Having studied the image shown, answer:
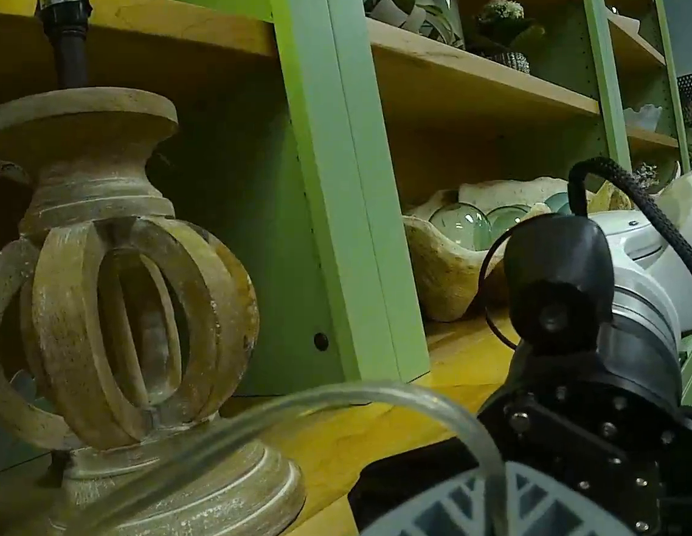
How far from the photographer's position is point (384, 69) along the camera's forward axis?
2.295 ft

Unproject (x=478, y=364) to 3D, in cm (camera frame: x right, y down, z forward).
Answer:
(12.2, 9.2, 54.9)

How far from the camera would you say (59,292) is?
260 mm

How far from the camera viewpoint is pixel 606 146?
1191mm

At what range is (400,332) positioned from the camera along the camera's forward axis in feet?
1.768

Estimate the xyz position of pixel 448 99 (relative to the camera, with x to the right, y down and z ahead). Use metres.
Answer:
(0.146, -0.257, 0.892)

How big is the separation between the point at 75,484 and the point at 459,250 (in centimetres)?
54.6

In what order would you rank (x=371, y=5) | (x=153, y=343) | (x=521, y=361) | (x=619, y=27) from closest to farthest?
1. (x=521, y=361)
2. (x=153, y=343)
3. (x=371, y=5)
4. (x=619, y=27)

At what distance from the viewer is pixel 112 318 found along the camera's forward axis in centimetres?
30.8

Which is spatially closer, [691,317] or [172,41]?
[691,317]

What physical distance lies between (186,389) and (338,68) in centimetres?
33.5

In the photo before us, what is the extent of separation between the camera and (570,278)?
15.9cm

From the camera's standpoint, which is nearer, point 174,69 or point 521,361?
point 521,361

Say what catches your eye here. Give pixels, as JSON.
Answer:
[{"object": "cable", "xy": [310, 400]}]

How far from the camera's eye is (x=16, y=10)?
349 mm

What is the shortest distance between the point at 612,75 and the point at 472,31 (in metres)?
0.412

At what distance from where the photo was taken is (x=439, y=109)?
950 millimetres

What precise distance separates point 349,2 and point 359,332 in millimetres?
298
